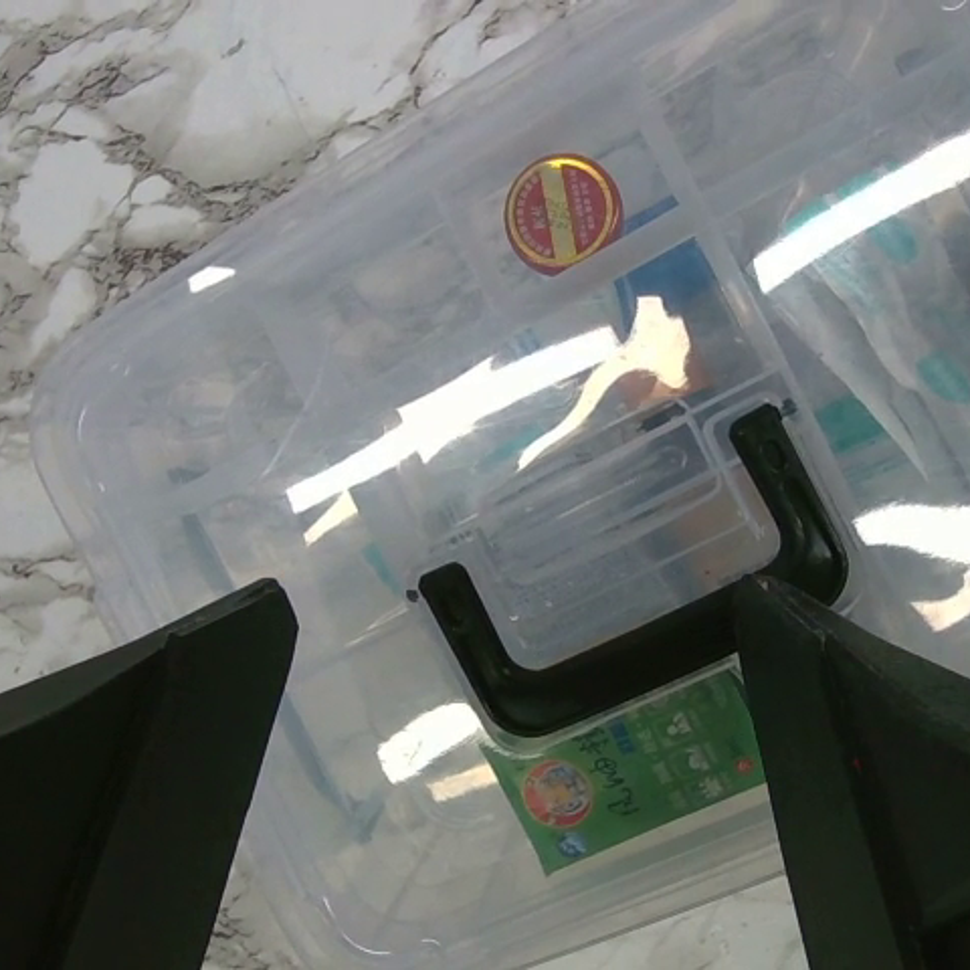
Question: how far do the fingers have to go forward to get to the round red-and-gold sticker at (564, 213)
In millimetres, please. Return JSON.
Answer: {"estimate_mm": 61}

Question: Tell me whether the green label at (680, 752) is left or right of the end effector. Return JSON.
Answer: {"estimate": "right"}

Question: Align with the round red-and-gold sticker at (564, 213): left or right? Return JSON.
Answer: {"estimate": "right"}

